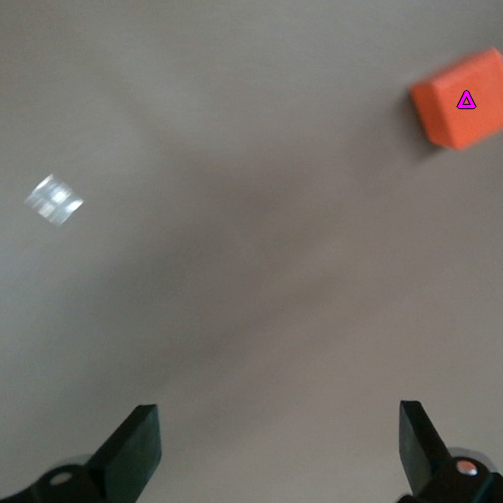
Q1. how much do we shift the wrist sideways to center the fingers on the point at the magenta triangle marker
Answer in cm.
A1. Right by 11.8 cm.

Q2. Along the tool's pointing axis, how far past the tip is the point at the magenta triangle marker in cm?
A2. 12.3 cm.

